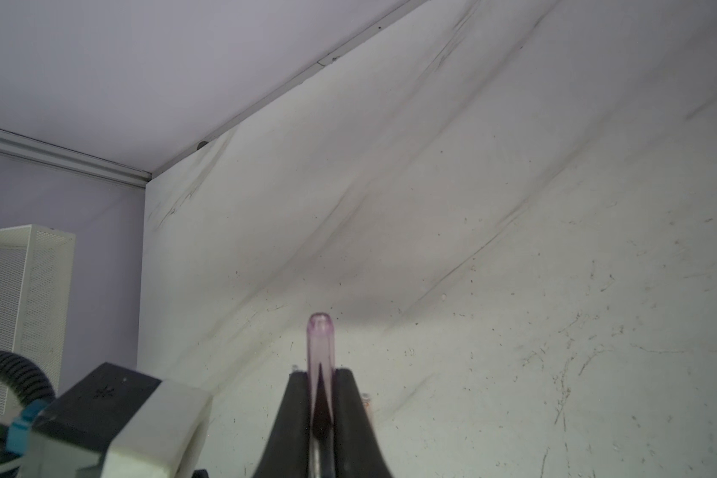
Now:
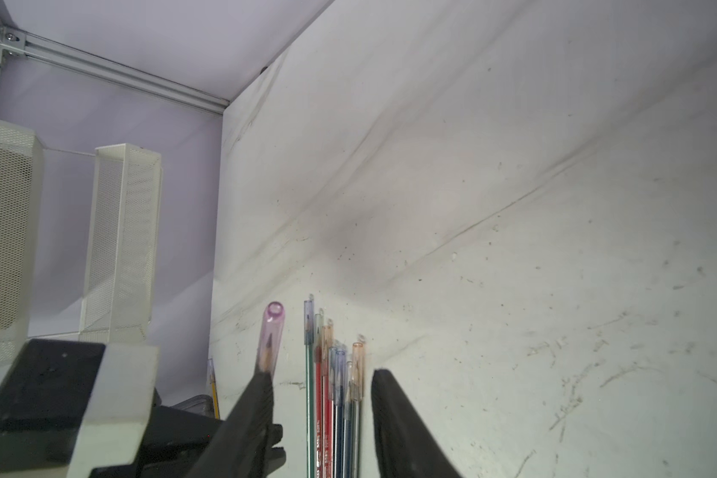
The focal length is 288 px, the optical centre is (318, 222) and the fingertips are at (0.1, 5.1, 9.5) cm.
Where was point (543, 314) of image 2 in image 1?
[526, 329]
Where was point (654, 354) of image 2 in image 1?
[603, 339]
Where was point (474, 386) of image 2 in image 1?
[486, 408]
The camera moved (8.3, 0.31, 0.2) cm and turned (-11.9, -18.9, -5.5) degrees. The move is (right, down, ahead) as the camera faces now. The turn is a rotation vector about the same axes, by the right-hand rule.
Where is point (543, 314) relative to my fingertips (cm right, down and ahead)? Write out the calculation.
In image 1: (526, 329)
Lens distortion: small
Without the rotation = (526, 329) rotated by (11.9, 18.9, 5.5) degrees = (683, 321)
Parallax in x = 683 - 543 = 140 px
Pixels from centre = 683 - 318 = 365 px
Depth = (focal length * move right - pixels from centre * move ahead) / parallax = (288 * 8.3 - 365 * 0.2) / 140 = (2390.4 - 73) / 140 = 2317.4 / 140 = 16.6 cm
Right of the camera: about 13.0 cm
Down from the camera: about 5.0 cm
From the fingertips = (right, down, depth) - fingertips = (13.0, 5.0, 16.6) - (0.1, 5.1, 9.5) = (12.9, -0.1, 7.1) cm
Between the fingers? no
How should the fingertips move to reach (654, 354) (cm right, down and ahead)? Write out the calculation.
In image 1: (603, 339)
Lens distortion: small
Without the rotation = (603, 339) rotated by (11.9, 18.9, 5.5) degrees = (824, 359)
Parallax in x = 824 - 654 = 170 px
Pixels from centre = 824 - 318 = 506 px
Depth = (focal length * move right - pixels from centre * move ahead) / parallax = (288 * 8.3 - 506 * 0.2) / 170 = (2390.4 - 101.2) / 170 = 2289.2 / 170 = 13.5 cm
Right of the camera: about 15.8 cm
Down from the camera: about 5.8 cm
From the fingertips = (right, down, depth) - fingertips = (15.8, 5.8, 13.5) - (0.1, 5.1, 9.5) = (15.7, 0.7, 4.0) cm
Between the fingers? no
